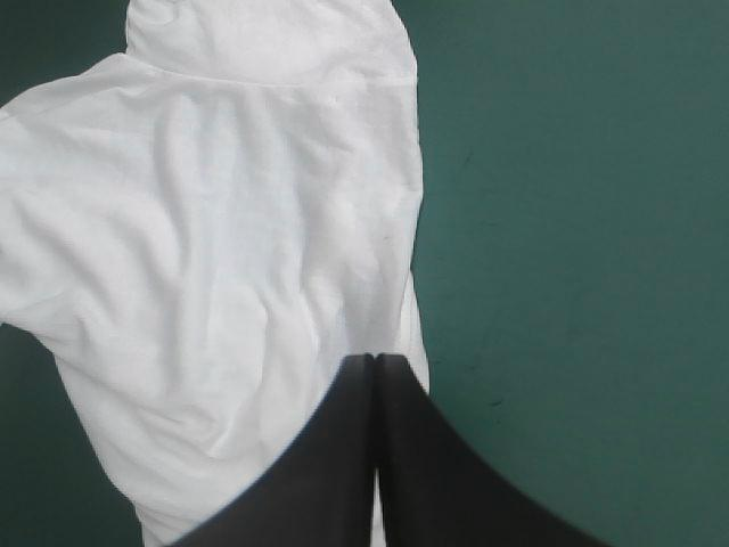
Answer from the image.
What's the length of the vector from pixel (232, 254) to pixel (230, 170) in mm? -> About 56 mm.
More than 900 mm between the camera and pixel (377, 91)? Answer yes or no. -> No.
Tell me: pixel (230, 170) or pixel (579, 423), which is nearer the camera? -> Pixel (579, 423).
Camera-to-T-shirt at (218, 252) range in mm? -> About 347 mm.
Depth of pixel (419, 71) from the viewer in mm? -> About 372 mm.
Could you estimate how far pixel (216, 246) is from the camera in mm? -> About 349 mm.
Distance of pixel (311, 528) from the lens in mm? -> About 62 mm.
Taking depth into account, what's the distance between pixel (216, 246) and the T-shirt at (218, 252) in mm? -> About 4 mm.
